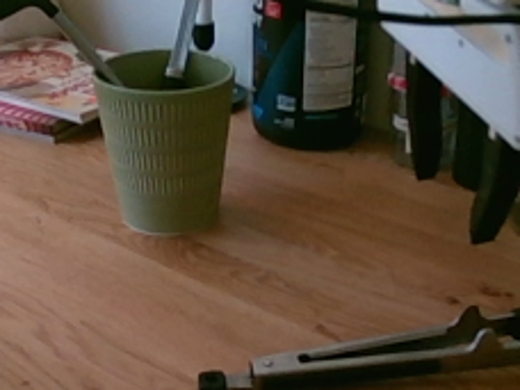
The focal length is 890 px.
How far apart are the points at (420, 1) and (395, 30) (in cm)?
4.6
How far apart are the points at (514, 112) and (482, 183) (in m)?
0.077
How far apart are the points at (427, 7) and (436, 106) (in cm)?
8.4
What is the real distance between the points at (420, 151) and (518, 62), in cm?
18.2
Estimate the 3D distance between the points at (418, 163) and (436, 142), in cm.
1.9
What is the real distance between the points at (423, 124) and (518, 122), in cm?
15.3
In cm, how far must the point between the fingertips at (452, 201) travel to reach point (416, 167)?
4.2
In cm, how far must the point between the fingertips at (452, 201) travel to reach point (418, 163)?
4.2
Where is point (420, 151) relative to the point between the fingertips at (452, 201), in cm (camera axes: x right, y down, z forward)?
-1.9, -3.7, 1.8
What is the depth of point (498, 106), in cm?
49.3
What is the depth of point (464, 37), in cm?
51.5
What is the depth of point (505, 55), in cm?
47.6
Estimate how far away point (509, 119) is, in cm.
48.4
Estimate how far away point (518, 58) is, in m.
0.454
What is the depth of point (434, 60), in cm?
55.7
